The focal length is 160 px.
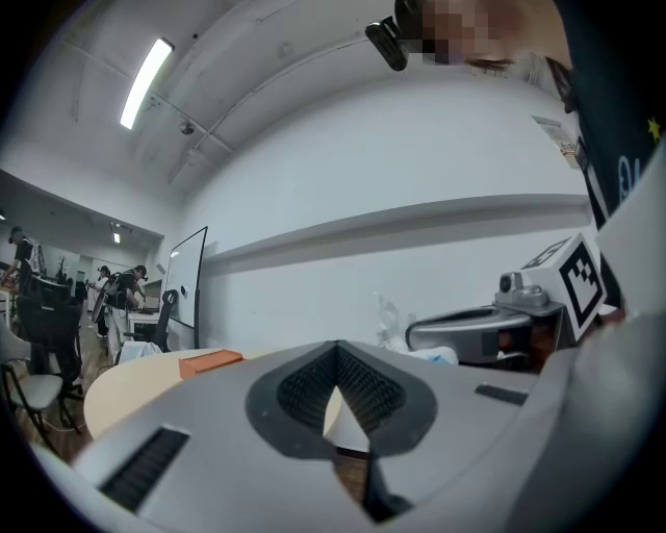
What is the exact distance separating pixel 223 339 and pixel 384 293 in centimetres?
149.1

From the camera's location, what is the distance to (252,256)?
1.252 m

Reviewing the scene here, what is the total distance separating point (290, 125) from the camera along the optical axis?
126.1 cm

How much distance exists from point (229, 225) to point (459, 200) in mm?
1669

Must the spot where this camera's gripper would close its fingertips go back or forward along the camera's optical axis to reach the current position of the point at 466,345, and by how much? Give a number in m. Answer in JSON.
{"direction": "back", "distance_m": 0.024}

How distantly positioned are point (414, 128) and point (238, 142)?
2.169 metres

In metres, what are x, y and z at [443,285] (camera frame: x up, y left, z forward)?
(-0.095, -0.533, 0.672)

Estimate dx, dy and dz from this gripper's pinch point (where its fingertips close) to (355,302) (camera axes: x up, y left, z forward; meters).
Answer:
(-0.143, -0.107, 0.727)

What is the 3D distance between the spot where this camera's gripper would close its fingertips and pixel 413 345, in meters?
0.061

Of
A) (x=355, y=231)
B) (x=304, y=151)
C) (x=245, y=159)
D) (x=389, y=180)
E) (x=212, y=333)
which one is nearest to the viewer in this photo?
(x=389, y=180)

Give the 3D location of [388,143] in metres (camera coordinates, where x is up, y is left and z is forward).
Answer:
(0.750, -0.331, 0.783)

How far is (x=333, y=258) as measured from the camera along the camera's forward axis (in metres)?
0.945

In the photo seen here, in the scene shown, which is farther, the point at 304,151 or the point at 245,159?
the point at 245,159

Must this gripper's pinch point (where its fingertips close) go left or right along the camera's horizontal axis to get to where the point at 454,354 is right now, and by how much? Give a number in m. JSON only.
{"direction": "right", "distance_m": 0.082}

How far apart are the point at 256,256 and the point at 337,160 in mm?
956

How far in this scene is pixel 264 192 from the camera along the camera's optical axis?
44.44 inches

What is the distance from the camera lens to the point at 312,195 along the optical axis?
3.003 feet

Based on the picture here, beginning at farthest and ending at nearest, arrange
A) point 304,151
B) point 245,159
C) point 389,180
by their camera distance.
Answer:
point 245,159, point 304,151, point 389,180

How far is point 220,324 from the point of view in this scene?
1.284m

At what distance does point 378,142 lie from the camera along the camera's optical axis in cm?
81.3

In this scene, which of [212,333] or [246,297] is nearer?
[246,297]

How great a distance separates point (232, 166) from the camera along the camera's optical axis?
1.574 m

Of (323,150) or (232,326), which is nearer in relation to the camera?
(323,150)

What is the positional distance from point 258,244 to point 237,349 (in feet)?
3.010

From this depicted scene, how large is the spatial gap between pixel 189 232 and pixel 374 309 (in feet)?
8.213

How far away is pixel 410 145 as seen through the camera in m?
0.725

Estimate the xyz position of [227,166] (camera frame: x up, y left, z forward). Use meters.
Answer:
(1.351, 1.435, 1.661)
